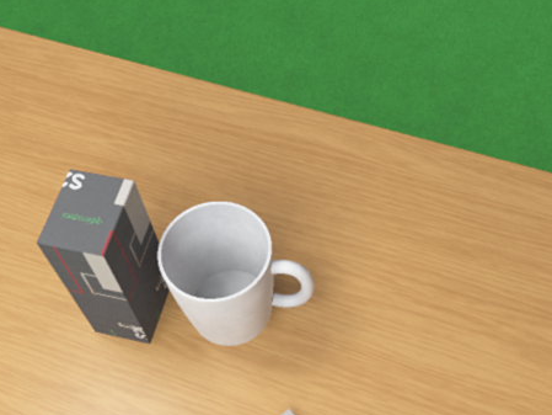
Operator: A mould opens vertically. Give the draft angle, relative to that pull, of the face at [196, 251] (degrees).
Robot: 5°
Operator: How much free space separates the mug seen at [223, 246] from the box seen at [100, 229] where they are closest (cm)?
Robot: 1.4 centimetres
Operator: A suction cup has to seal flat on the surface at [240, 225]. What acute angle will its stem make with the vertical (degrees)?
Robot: 87°
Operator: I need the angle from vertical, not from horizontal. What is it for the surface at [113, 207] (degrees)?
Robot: 89°
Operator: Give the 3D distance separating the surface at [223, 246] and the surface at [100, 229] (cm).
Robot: 13.8 centimetres
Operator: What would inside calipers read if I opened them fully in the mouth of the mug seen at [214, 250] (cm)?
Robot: 7.9 centimetres
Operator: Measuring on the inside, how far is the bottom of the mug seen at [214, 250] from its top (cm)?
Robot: 9.4 centimetres
